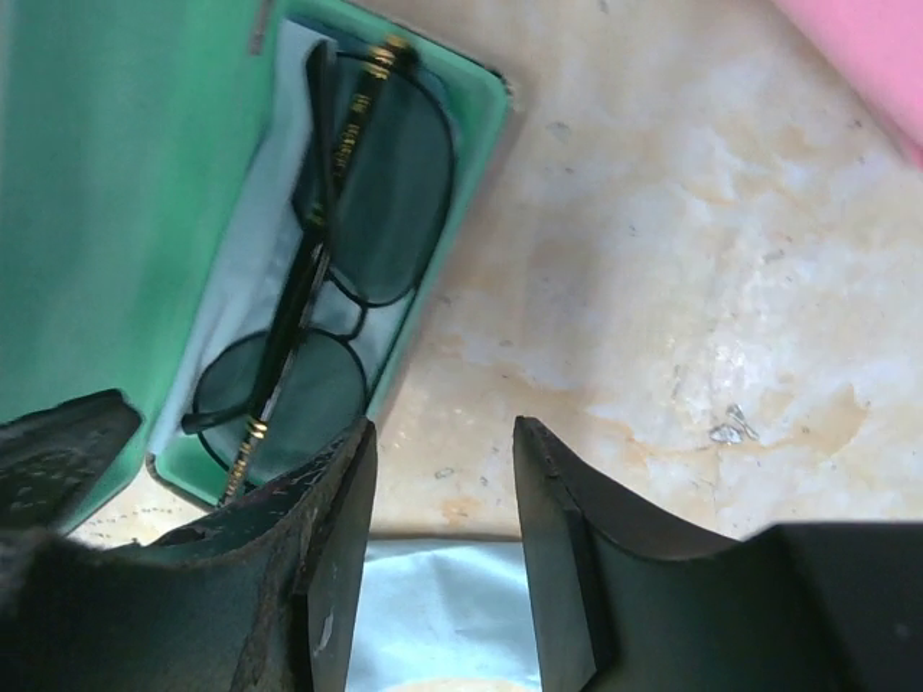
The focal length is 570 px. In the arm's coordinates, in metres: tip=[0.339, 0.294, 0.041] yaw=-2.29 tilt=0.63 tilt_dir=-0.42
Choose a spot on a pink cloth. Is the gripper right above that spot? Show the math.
Pink cloth: pixel (870, 39)
Spot straight below the gripper: (465, 395)
Gap right in the image ≈ 0.085 m
Gap up in the image ≈ 0.090 m
Image right, in the arm's axes = (cos(yaw), sin(yaw)) = (cos(-2.29), sin(-2.29)) = (-0.659, -0.752)
Image up, in the arm's axes = (-sin(yaw), cos(yaw)) = (0.752, -0.659)
Move = gap right × image right + gap up × image up = 0.085 × (-0.659, -0.752) + 0.090 × (0.752, -0.659) = (0.012, -0.123) m
Target = tip + move = (0.339, 0.294) + (0.012, -0.123) = (0.351, 0.171) m
Distance to move = √(0.012² + (-0.123)²) = 0.124 m
Lined up (within 0.02 m)? 0.124 ≥ 0.02, so no
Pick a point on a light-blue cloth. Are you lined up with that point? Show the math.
Light-blue cloth: pixel (443, 604)
Spot straight below the gripper: (465, 395)
Gap right in the image ≈ -0.006 m
Gap up in the image ≈ -0.075 m
Image right, in the arm's axes = (cos(yaw), sin(yaw)) = (cos(-2.29), sin(-2.29)) = (-0.659, -0.752)
Image up, in the arm's axes = (-sin(yaw), cos(yaw)) = (0.752, -0.659)
Move = gap right × image right + gap up × image up = -0.006 × (-0.659, -0.752) + (-0.075) × (0.752, -0.659) = (-0.052, 0.054) m
Target = tip + move = (0.339, 0.294) + (-0.052, 0.054) = (0.287, 0.348) m
Distance to move = √((-0.052)² + 0.054²) = 0.075 m
Lined up (within 0.02 m)? 0.075 ≥ 0.02, so no
